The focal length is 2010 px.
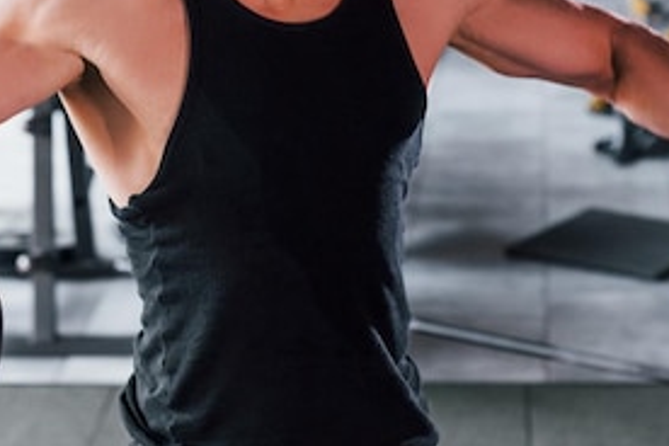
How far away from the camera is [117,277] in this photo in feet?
16.4

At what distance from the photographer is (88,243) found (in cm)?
501

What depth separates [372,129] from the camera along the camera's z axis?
1924 mm

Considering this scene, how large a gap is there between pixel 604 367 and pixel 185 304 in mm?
2244

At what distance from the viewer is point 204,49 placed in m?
1.91

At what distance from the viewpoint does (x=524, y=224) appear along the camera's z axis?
5.38 m

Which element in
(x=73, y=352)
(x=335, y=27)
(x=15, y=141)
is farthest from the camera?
(x=15, y=141)

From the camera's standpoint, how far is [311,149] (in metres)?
1.90

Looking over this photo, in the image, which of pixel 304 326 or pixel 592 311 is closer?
pixel 304 326

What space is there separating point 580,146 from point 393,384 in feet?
13.7

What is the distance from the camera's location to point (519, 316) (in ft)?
15.4

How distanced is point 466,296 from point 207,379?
9.42ft

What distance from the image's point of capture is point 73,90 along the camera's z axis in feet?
6.62

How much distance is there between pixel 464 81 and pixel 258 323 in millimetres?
5044

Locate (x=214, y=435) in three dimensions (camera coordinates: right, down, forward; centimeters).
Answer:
(-12, 21, 200)

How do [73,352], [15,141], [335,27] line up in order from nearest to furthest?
[335,27], [73,352], [15,141]

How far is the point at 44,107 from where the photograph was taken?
180 inches

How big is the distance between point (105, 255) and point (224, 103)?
3.29 meters

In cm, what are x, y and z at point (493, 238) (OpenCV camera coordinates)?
(41, 4, 526)

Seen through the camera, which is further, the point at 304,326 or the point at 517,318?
the point at 517,318

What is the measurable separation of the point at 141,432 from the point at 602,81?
61 centimetres

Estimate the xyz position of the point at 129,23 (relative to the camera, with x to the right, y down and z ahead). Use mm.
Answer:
(-198, -193, 1942)

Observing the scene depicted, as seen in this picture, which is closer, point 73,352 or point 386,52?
point 386,52
